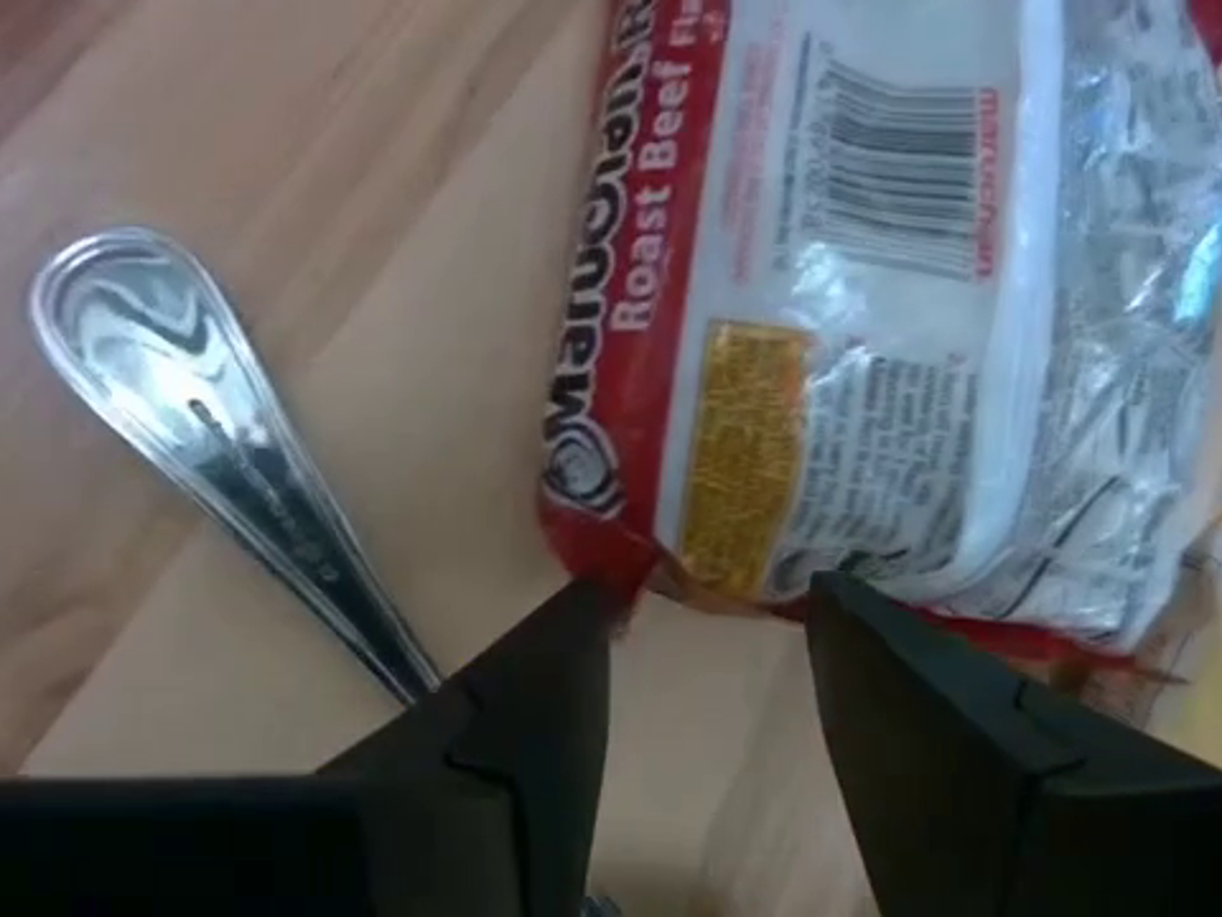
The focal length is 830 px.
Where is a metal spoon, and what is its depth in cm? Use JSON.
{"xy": [141, 334], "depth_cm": 10.3}
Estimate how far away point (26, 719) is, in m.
0.10
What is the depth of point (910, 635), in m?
0.09
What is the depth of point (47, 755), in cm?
10.1
